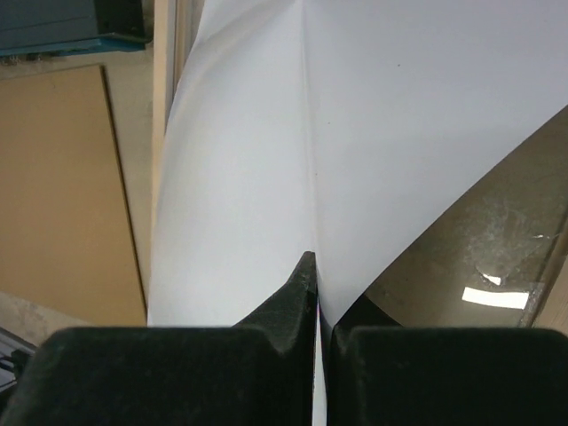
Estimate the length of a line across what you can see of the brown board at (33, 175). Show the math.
Actual size ≈ 30.3 cm
Edge pixels: (16, 79), (57, 310)
Size in the image = √((57 − 16)² + (310 − 79)²) = 235 px
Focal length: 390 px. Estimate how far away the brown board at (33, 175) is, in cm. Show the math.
Distance from the camera = focal length × actual size ÷ size in the image = 390 × 30.3 ÷ 235 = 50.3 cm
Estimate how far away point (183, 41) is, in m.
0.309
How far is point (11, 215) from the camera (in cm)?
52.7
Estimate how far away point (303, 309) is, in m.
0.089
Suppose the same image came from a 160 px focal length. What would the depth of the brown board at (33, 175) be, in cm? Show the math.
Distance from the camera = focal length × actual size ÷ size in the image = 160 × 30.3 ÷ 235 = 20.6 cm
